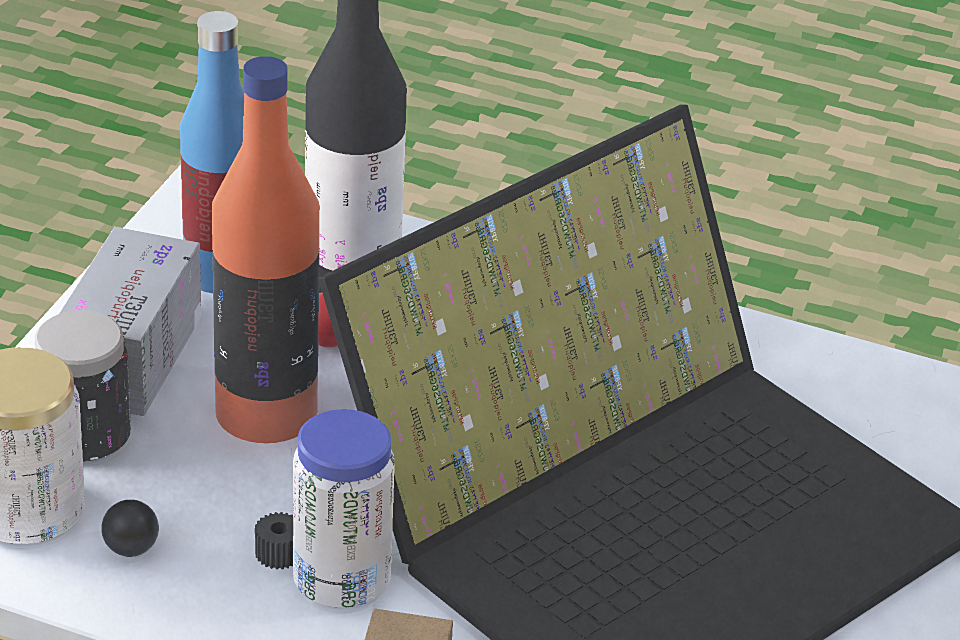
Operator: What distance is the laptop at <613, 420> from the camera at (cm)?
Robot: 205
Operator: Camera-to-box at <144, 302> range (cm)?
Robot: 207
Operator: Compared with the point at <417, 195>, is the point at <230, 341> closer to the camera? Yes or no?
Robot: yes
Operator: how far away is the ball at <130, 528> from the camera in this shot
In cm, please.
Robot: 193
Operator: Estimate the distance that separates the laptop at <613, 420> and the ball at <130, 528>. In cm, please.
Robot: 37
